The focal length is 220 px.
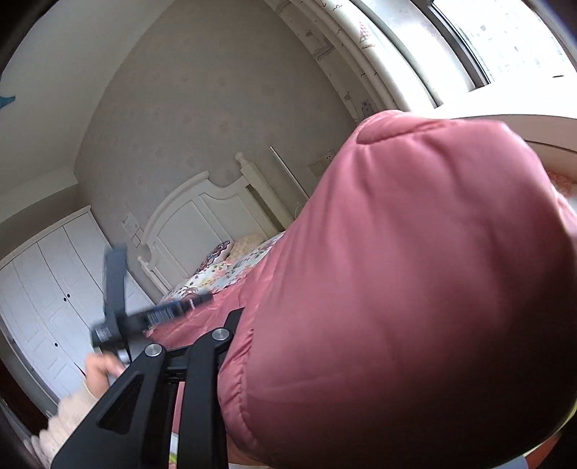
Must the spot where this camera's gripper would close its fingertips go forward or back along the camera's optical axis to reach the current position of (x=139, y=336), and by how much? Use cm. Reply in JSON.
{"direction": "forward", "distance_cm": 6.0}

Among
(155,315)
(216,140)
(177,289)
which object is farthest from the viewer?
(216,140)

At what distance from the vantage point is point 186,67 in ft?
3.589

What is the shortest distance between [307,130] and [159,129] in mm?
1121

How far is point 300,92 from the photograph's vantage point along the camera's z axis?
1078 mm

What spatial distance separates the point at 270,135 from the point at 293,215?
0.523 meters

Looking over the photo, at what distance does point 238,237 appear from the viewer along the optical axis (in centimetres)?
153.6

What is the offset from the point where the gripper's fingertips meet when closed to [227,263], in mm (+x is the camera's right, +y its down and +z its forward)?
(-244, 63, 702)

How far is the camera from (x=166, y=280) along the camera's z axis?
1.942 m

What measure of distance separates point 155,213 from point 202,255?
54.5 centimetres

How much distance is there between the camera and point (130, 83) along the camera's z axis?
118.1cm

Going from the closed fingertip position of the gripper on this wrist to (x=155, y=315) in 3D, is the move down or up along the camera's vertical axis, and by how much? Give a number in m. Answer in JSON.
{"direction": "down", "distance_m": 0.048}

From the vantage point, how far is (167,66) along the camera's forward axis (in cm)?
109.9

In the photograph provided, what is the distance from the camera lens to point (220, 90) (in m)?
1.145

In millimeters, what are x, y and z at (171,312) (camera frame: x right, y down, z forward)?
(-133, 83, 212)

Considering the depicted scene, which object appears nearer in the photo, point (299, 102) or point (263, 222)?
point (299, 102)

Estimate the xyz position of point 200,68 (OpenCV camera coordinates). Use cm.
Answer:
(-60.7, -114.5, 108.9)

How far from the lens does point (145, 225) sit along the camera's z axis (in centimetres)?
175.2

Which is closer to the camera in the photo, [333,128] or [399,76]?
[399,76]

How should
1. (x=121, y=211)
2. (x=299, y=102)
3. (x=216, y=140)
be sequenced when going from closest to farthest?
(x=299, y=102) → (x=216, y=140) → (x=121, y=211)

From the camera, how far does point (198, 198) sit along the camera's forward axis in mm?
1473

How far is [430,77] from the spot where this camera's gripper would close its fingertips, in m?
0.821

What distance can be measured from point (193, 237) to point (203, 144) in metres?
0.715

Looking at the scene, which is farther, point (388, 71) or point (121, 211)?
point (121, 211)

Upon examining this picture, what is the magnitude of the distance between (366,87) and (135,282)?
2662mm

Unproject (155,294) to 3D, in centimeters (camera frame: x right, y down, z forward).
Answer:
(-148.5, 62.2, 207.5)

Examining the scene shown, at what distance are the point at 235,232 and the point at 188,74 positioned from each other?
1.220m
